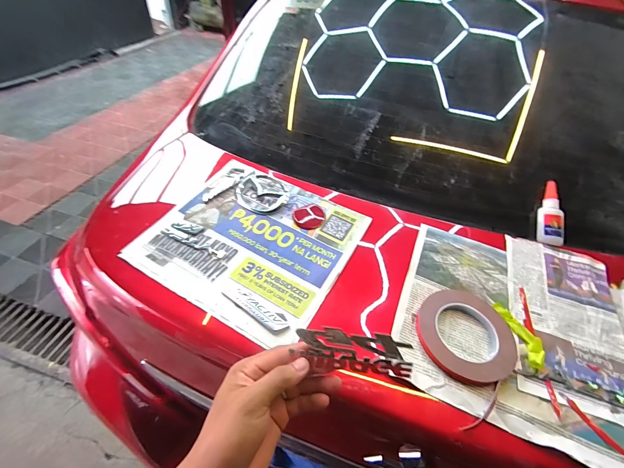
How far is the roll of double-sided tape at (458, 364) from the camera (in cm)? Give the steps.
Edges: (430, 294), (487, 415)
Physical size: about 17.6 cm
Apparent size = sqrt((487 - 430)^2 + (415 - 294)^2) = 134 px
Focal length: about 290 px
Distance = focal length * physical size / apparent size = 290 * 17.6 / 134 = 38.1 cm
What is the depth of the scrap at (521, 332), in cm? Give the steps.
Edges: (497, 302), (539, 373)
Physical size: about 11.0 cm
Apparent size = sqrt((539 - 497)^2 + (373 - 302)^2) = 82 px
Distance = focal length * physical size / apparent size = 290 * 11.0 / 82 = 38.9 cm
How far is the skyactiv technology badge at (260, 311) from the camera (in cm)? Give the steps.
Edges: (229, 288), (286, 330)
Physical size: about 9.6 cm
Apparent size = sqrt((286 - 229)^2 + (330 - 288)^2) = 71 px
Distance = focal length * physical size / apparent size = 290 * 9.6 / 71 = 39.2 cm
